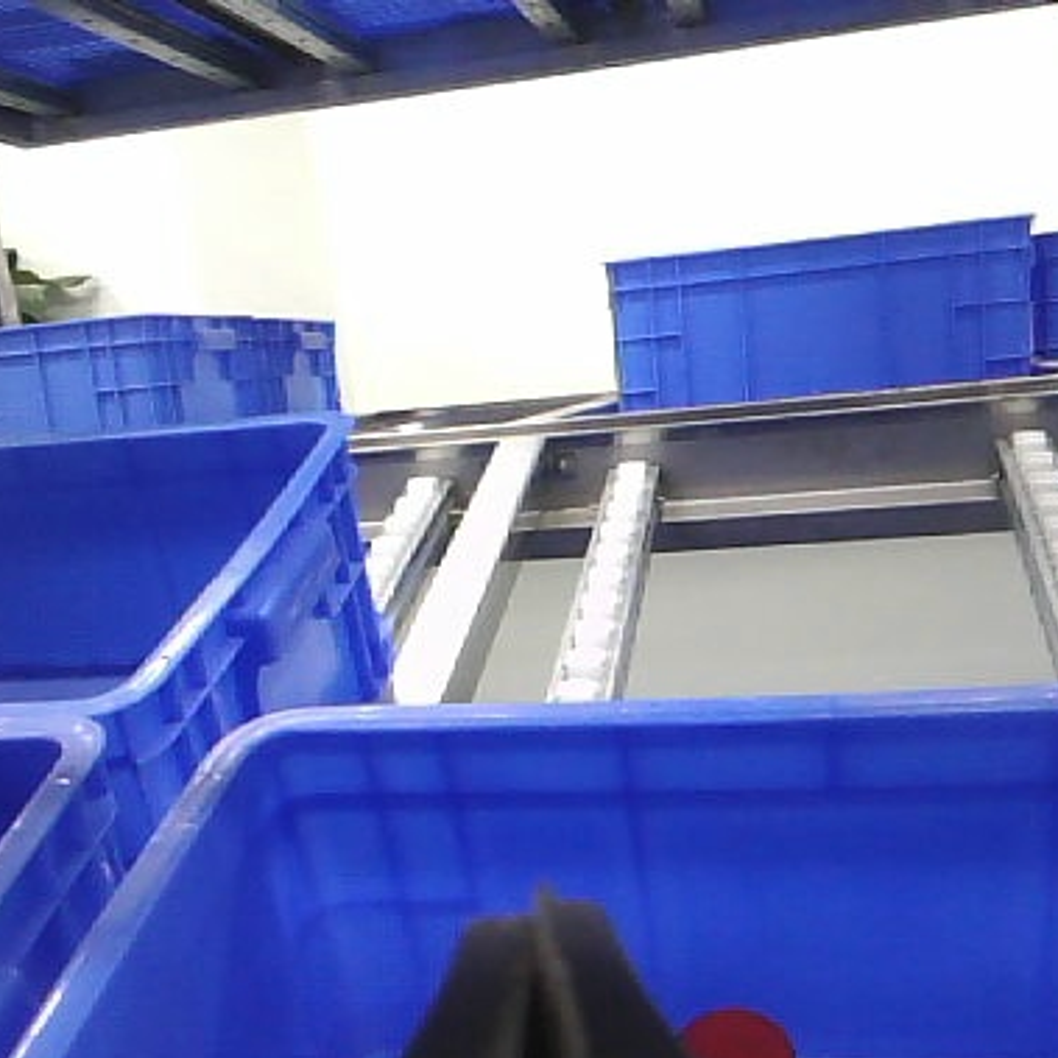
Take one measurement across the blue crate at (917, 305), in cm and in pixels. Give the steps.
Actual size ≈ 41.9 cm
Edge pixels: (618, 336), (1029, 295)
Apparent size = sqrt((1029 - 618)^2 + (336 - 295)^2) = 413 px
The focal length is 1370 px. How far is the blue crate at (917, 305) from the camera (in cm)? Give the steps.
Depth = focal length * actual size / apparent size = 1370 * 41.9 / 413 = 139.0 cm
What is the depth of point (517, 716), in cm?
47.8
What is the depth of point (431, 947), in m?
0.532
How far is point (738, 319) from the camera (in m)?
1.467
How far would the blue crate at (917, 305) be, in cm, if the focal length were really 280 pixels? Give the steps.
Depth = focal length * actual size / apparent size = 280 * 41.9 / 413 = 28.4 cm
